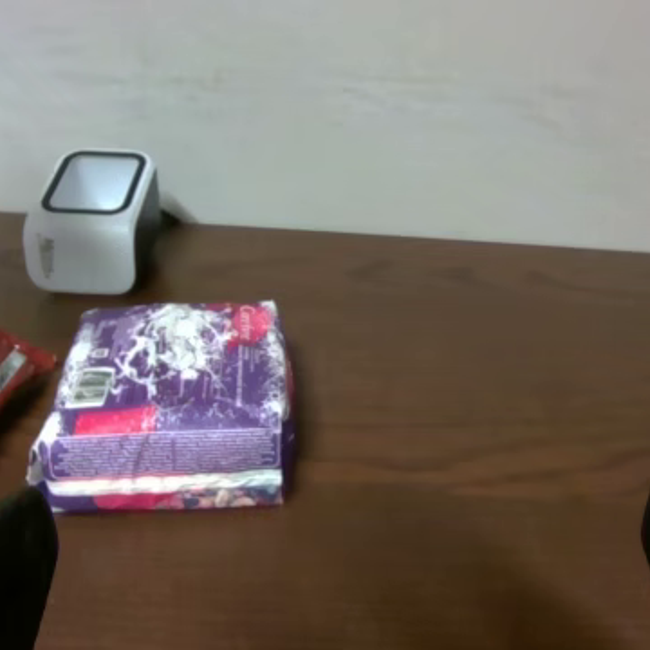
If a marble started at the purple snack pack at (168, 432) and rolled straight toward the right edge of the photo, would it cross the photo's centre line?
=> yes
Suppose someone pokes the white barcode scanner at (92, 224) so it slides right in the picture; does it go away from the centre or toward the centre of the frame?
=> toward the centre
Reading the image from its top edge downward, does the white barcode scanner at (92, 224) come after the purple snack pack at (168, 432)?
=> no
